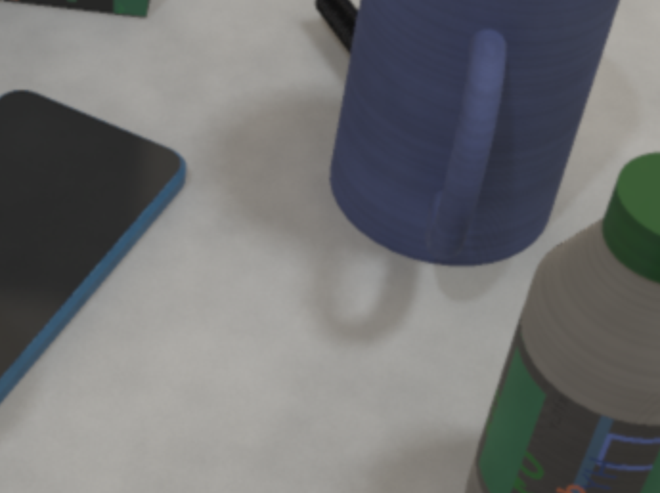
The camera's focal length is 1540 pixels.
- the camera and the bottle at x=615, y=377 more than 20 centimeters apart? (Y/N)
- Y
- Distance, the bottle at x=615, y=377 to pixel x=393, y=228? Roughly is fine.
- 14 centimeters
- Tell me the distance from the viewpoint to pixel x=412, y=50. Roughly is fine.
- 43 centimeters
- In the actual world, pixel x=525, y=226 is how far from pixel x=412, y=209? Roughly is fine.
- 4 centimeters
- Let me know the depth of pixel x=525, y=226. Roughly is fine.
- 48 centimeters
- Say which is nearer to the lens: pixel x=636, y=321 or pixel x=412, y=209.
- Pixel x=636, y=321
